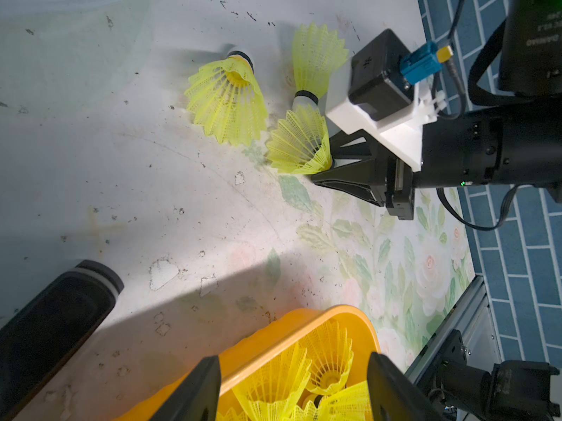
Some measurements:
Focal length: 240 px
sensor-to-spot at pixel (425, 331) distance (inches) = 14.7
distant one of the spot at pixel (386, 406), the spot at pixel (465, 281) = spot at pixel (465, 281)
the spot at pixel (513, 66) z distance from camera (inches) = 5.3
